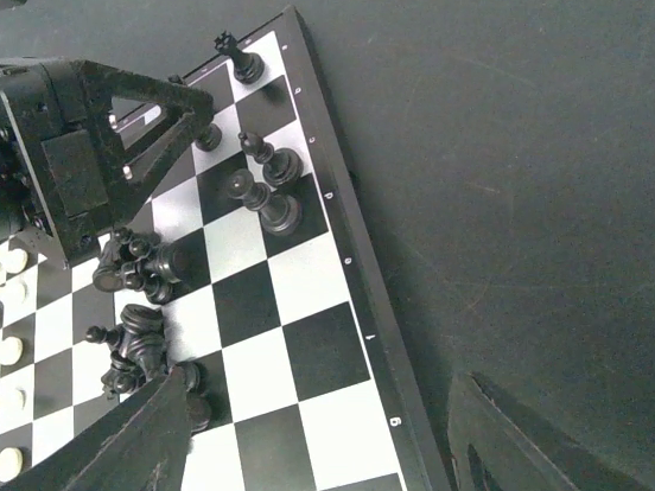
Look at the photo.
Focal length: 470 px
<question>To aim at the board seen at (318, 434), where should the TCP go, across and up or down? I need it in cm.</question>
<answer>It needs 0.1 centimetres to the right and 7.1 centimetres down.</answer>
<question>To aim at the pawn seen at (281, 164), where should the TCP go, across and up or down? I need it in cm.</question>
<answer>It needs 1.5 centimetres to the left and 1.0 centimetres up.</answer>
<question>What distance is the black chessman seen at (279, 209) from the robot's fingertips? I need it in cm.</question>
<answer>Close to 11.4 centimetres.</answer>
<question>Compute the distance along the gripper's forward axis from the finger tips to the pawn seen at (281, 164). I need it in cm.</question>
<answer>It's 12.9 centimetres.</answer>
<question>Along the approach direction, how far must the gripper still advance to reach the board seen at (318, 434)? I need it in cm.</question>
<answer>That'd be 5.2 centimetres.</answer>
